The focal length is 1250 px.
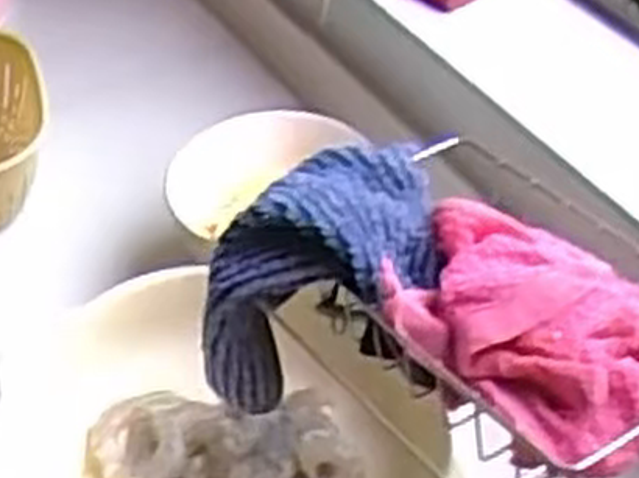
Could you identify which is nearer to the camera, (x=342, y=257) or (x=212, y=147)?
(x=342, y=257)

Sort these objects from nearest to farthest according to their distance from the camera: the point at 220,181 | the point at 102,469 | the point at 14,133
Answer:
the point at 102,469
the point at 220,181
the point at 14,133

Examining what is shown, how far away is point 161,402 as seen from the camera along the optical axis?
67.6 cm

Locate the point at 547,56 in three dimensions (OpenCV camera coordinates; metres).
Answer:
(0.149, -0.119, 0.823)

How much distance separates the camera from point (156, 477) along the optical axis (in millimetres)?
643

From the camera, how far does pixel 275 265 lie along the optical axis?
52.0cm

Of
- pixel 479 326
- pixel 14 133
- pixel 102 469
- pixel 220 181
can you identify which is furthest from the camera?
pixel 14 133

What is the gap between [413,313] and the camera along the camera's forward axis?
0.509m

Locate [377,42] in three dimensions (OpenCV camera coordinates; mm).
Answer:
(41, -137, 868)

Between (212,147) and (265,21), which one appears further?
(265,21)

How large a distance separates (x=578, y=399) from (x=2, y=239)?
0.459 m

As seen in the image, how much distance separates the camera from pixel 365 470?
25.38 inches

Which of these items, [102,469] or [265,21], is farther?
[265,21]

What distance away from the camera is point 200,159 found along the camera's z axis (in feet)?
2.515

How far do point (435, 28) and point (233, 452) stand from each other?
331mm

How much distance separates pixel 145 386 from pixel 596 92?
35.3 cm

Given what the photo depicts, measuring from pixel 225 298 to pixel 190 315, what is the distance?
166 mm

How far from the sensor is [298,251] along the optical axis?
516 mm

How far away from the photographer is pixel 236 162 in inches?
29.91

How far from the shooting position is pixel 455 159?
0.601m

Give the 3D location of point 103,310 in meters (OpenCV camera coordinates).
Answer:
(-0.118, 0.039, 0.677)

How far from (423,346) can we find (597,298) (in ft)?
0.234

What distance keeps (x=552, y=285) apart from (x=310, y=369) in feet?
0.706
